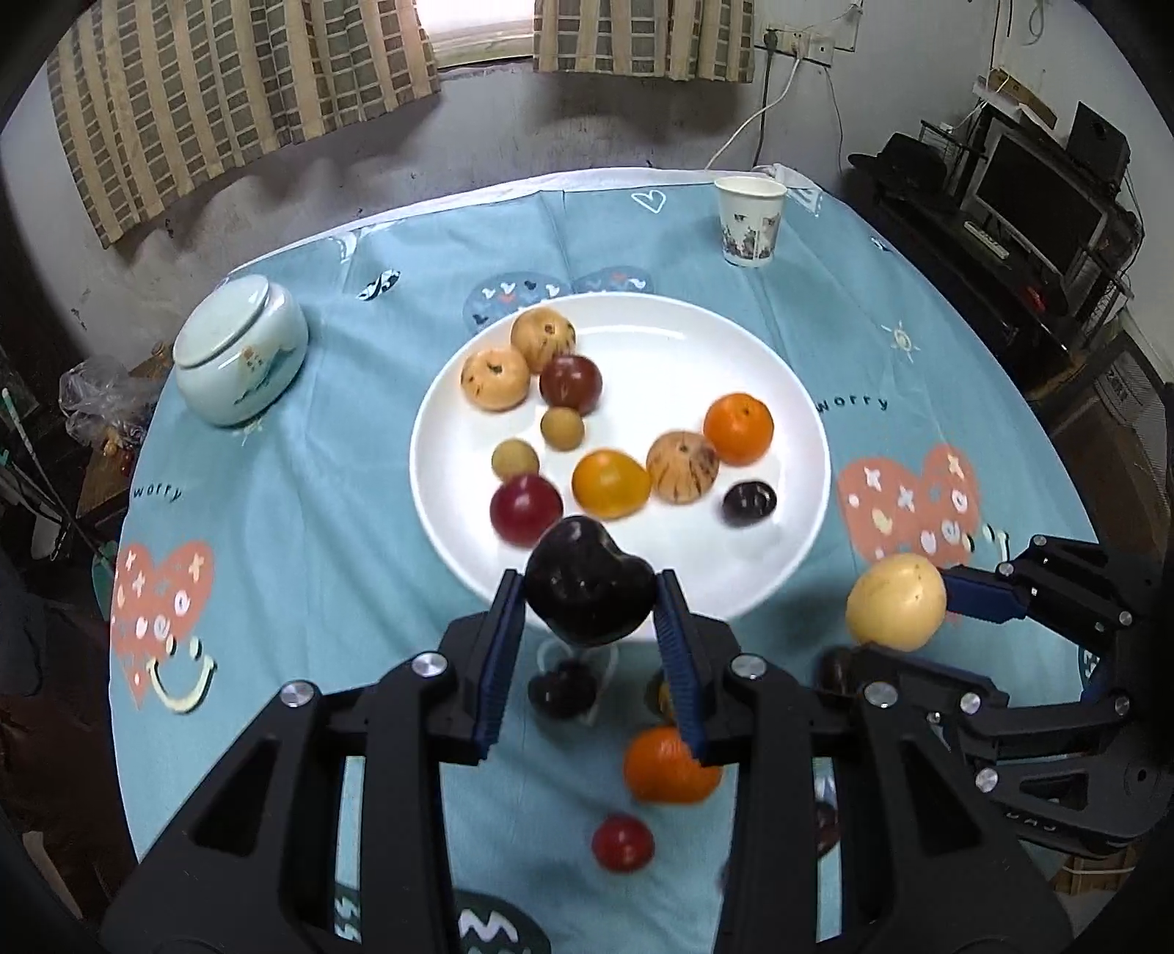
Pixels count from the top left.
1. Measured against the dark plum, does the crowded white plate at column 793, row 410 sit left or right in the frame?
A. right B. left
A
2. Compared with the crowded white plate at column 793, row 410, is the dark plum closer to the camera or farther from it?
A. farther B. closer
B
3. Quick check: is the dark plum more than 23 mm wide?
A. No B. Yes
B
